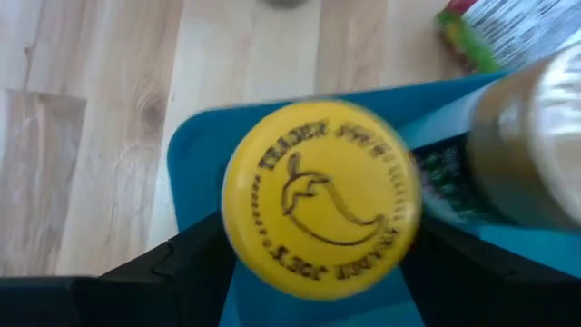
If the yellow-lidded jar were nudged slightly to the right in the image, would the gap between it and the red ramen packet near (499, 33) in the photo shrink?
yes

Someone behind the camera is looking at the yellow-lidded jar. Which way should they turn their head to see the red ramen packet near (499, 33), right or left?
right

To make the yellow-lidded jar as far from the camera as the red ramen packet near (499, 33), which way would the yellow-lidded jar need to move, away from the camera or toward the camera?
away from the camera

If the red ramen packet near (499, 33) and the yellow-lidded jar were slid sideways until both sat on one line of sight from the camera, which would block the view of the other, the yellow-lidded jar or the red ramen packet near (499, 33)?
the yellow-lidded jar

